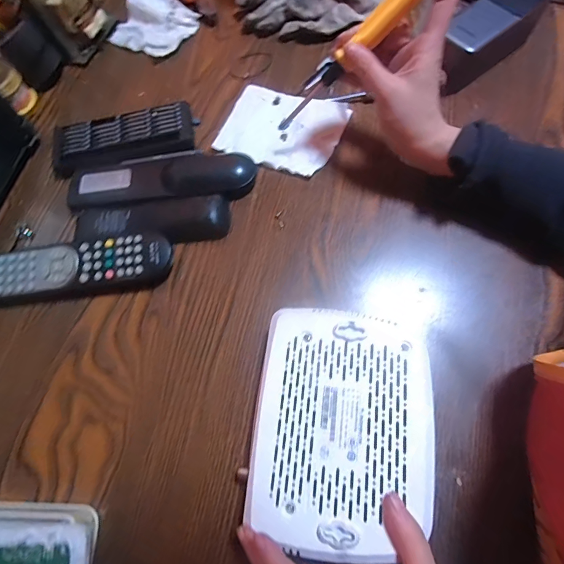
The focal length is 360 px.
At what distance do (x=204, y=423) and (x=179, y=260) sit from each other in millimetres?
154

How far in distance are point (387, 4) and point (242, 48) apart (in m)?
0.22

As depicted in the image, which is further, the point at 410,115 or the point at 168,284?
the point at 168,284

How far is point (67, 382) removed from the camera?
1.031 ft

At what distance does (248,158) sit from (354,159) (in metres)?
0.11

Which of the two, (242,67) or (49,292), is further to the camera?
(242,67)

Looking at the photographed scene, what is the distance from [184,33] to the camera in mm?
459

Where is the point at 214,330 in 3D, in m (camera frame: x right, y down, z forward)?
(-0.062, 0.045, 0.334)

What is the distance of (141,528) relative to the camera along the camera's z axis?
0.873ft

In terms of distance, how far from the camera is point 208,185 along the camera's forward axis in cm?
36.7

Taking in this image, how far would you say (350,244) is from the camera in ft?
1.16

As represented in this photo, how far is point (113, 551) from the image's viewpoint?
10.11 inches

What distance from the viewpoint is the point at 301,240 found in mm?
357

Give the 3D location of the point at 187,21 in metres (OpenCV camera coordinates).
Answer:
(-0.122, -0.336, 0.467)

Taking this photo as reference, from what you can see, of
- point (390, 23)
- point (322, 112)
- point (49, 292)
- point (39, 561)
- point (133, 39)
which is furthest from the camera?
point (133, 39)

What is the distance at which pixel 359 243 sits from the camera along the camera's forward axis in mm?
353

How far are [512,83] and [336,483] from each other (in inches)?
18.09

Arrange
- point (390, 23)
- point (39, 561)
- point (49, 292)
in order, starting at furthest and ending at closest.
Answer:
1. point (49, 292)
2. point (390, 23)
3. point (39, 561)

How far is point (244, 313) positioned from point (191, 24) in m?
0.39

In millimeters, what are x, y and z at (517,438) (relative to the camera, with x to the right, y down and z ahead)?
(187, 124, 287)

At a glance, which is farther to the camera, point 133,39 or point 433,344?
point 133,39

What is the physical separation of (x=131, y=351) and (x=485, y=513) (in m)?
0.31

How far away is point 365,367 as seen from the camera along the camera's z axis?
275 mm
